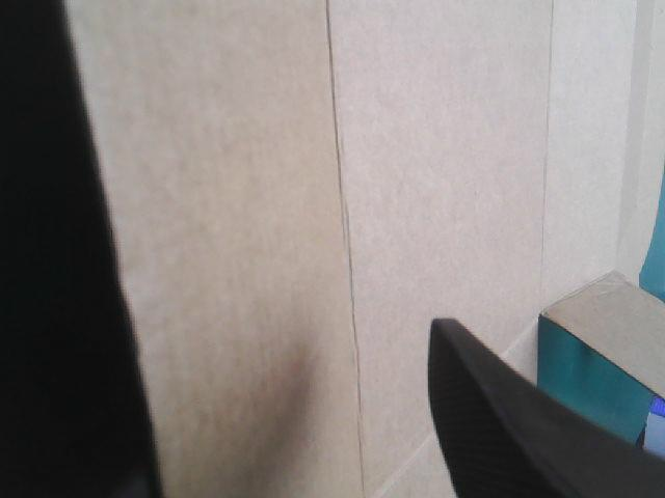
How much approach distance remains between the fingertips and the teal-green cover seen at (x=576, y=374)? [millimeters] About 197 millimeters.
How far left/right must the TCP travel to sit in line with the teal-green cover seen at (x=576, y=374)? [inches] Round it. 7 inches right.
